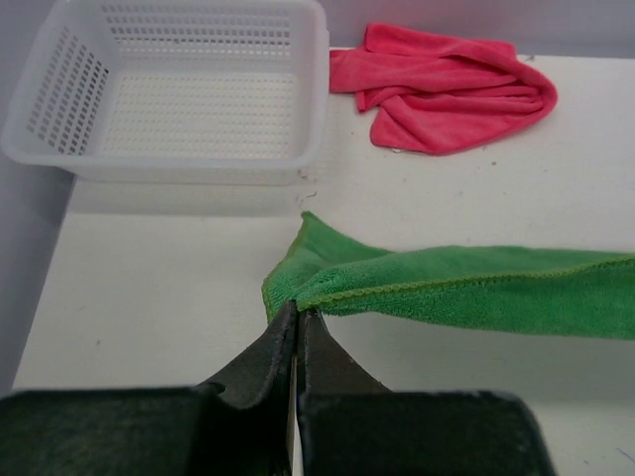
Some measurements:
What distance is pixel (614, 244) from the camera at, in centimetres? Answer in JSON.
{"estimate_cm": 48.9}
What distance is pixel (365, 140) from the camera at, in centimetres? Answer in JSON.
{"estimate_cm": 54.1}
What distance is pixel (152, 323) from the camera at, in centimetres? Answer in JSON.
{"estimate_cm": 44.3}
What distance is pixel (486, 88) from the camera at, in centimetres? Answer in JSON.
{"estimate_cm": 55.6}
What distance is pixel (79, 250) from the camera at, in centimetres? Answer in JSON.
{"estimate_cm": 47.4}
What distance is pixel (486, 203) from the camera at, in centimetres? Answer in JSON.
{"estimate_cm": 50.8}
